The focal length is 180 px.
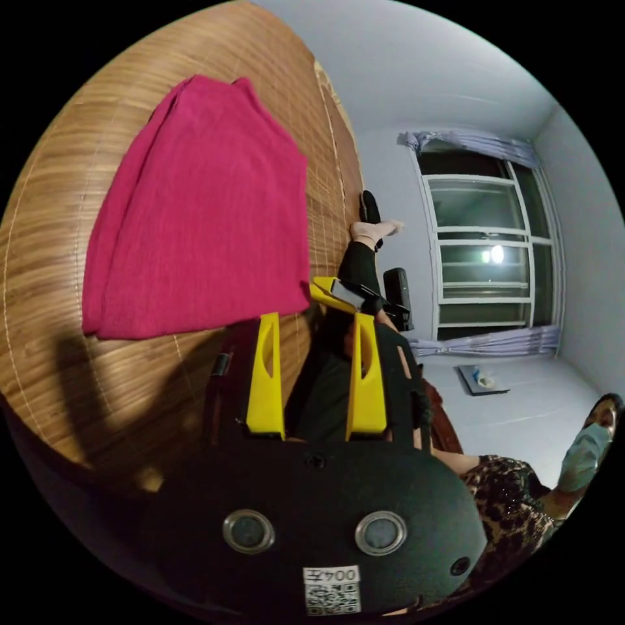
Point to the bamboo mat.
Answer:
(78, 390)

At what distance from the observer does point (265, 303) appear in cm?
24.9

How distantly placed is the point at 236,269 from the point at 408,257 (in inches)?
98.30

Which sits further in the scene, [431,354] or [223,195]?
[431,354]

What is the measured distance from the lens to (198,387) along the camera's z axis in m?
0.16

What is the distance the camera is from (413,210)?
1.99 metres

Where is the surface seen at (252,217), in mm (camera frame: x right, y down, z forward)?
(-82, -136, 216)

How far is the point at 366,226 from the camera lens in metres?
0.77

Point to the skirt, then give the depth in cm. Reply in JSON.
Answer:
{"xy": [196, 214], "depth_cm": 14.1}

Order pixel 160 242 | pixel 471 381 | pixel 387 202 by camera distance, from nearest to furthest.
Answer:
pixel 160 242
pixel 471 381
pixel 387 202

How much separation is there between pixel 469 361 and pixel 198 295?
3.11 meters

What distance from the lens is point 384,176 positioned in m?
1.97

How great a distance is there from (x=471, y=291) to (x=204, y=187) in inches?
119.53

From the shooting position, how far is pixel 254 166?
20.0cm

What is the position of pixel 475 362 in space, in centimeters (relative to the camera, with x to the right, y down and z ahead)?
(235.5, 63.7, 201.8)

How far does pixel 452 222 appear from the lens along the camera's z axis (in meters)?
1.88

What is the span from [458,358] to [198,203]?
3.05 meters

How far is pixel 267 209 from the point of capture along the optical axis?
0.787ft
